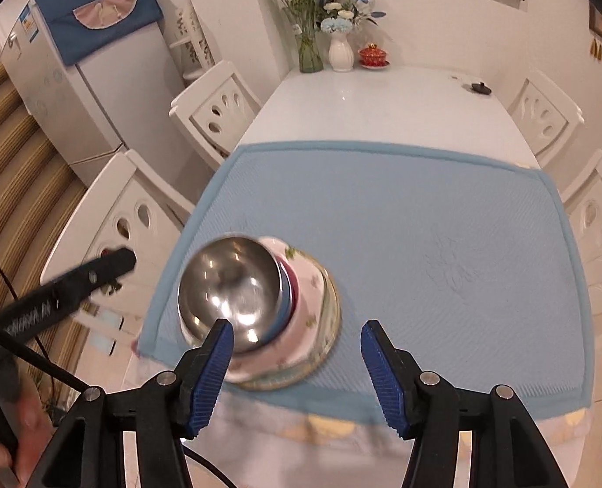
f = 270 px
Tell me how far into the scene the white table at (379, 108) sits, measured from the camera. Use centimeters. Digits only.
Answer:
59
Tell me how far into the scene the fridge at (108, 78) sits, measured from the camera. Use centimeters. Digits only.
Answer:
65
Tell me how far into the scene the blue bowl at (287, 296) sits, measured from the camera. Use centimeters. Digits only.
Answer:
24
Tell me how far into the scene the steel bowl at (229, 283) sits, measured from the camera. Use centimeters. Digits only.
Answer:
25
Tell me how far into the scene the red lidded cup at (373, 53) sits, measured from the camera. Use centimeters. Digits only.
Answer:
74
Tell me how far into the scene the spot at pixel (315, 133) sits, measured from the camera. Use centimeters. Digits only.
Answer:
55
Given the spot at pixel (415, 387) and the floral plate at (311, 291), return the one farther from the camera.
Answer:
floral plate at (311, 291)
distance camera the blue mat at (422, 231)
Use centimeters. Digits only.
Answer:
33
